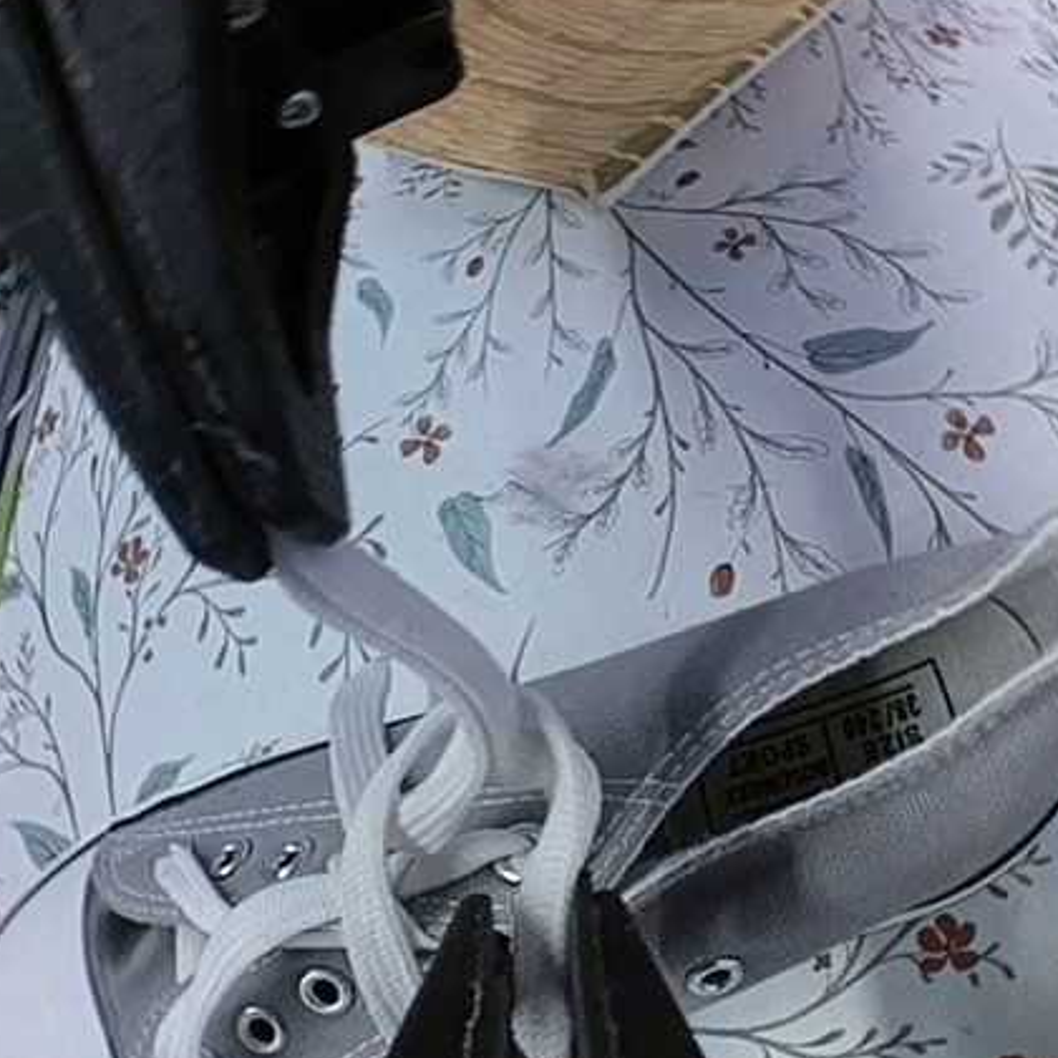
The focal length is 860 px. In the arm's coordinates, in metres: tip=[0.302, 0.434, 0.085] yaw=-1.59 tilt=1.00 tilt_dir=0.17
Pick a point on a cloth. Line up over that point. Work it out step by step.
Cloth: at (981, 270)
Going straight down, the gripper lands at: (539, 924)
Error right in the image ≈ 0.105 m
Error up in the image ≈ 0.148 m
Image right, in the arm's axes = (cos(yaw), sin(yaw)) = (cos(-1.59), sin(-1.59)) = (-0.019, -1.000)
Image up, in the arm's axes = (-sin(yaw), cos(yaw)) = (1.000, -0.019)
Move = error right * image right + error up * image up = 0.105 * (-0.019, -1.000) + 0.148 * (1.000, -0.019) = (0.146, -0.108) m
New position = tip + move = (0.302, 0.434) + (0.146, -0.108) = (0.448, 0.326) m
Length of the move = sqrt(0.146^2 + (-0.108)^2) = 0.182 m
Lined up already (within 0.02 m)? 0.182 >= 0.02, so no
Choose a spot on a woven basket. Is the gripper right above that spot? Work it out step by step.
Woven basket: at (615, 6)
Going straight down, the gripper lands at: (539, 924)
Error right in the image ≈ 0.021 m
Error up in the image ≈ 0.310 m
Image right, in the arm's axes = (cos(yaw), sin(yaw)) = (cos(-1.59), sin(-1.59)) = (-0.019, -1.000)
Image up, in the arm's axes = (-sin(yaw), cos(yaw)) = (1.000, -0.019)
Move = error right * image right + error up * image up = 0.021 * (-0.019, -1.000) + 0.310 * (1.000, -0.019) = (0.310, -0.027) m
New position = tip + move = (0.302, 0.434) + (0.310, -0.027) = (0.612, 0.407) m
Length of the move = sqrt(0.310^2 + (-0.027)^2) = 0.311 m
Lined up (within 0.02 m)? 0.311 >= 0.02, so no
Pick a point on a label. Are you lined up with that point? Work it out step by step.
Label: at (767, 762)
Going straight down, the gripper lands at: (539, 924)
Error right in the image ≈ 0.028 m
Error up in the image ≈ 0.023 m
Image right, in the arm's axes = (cos(yaw), sin(yaw)) = (cos(-1.59), sin(-1.59)) = (-0.019, -1.000)
Image up, in the arm's axes = (-sin(yaw), cos(yaw)) = (1.000, -0.019)
Move = error right * image right + error up * image up = 0.028 * (-0.019, -1.000) + 0.023 * (1.000, -0.019) = (0.022, -0.028) m
New position = tip + move = (0.302, 0.434) + (0.022, -0.028) = (0.324, 0.406) m
Length of the move = sqrt(0.022^2 + (-0.028)^2) = 0.036 m
Lined up (within 0.02 m)? 0.036 >= 0.02, so no
